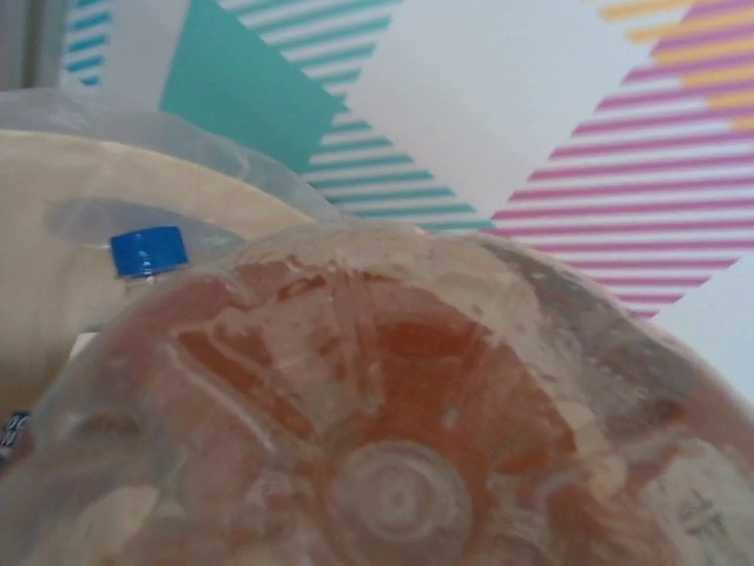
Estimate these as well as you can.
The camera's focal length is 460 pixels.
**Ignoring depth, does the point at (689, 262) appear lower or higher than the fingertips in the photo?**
higher

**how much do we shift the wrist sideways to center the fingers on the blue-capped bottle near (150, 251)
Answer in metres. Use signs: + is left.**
+0.095

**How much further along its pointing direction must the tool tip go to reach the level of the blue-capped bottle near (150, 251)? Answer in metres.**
0.116

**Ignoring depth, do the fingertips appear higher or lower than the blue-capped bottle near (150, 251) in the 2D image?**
lower

